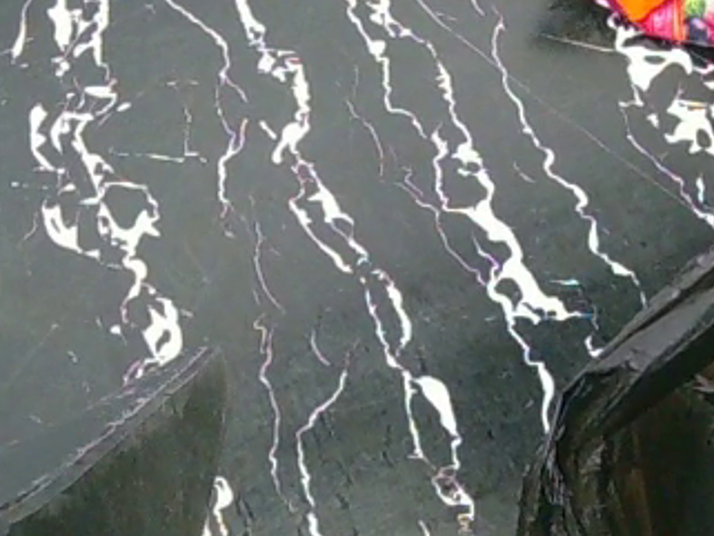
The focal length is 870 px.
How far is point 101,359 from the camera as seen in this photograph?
1.293 feet

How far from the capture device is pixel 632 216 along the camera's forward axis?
35.9cm

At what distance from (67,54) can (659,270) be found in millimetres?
303

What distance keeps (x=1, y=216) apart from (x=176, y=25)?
12.4 centimetres

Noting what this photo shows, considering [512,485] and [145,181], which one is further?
[145,181]

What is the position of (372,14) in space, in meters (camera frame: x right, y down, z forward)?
(0.008, -0.120, 0.412)

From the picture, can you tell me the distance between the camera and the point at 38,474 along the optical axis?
0.092m

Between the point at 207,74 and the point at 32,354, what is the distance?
15.2 centimetres

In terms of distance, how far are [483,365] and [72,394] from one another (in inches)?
7.13

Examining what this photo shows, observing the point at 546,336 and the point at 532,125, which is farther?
the point at 532,125

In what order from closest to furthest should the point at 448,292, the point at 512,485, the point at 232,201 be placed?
the point at 512,485 → the point at 448,292 → the point at 232,201

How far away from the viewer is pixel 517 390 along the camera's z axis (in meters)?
0.351

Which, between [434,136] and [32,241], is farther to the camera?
[32,241]

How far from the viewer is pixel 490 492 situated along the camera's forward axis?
0.343 m

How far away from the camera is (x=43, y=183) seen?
16.73 inches

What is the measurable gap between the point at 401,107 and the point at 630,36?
10.8 cm

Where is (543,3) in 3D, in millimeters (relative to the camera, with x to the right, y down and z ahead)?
(87, -123, 395)

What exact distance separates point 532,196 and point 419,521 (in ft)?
0.472

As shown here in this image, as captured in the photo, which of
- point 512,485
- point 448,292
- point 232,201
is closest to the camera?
point 512,485

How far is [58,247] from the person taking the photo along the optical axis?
0.414 metres

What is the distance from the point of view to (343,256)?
382 mm

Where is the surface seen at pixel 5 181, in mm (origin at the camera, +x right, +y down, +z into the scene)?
(-167, -42, 430)

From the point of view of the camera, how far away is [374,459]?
35.6 centimetres
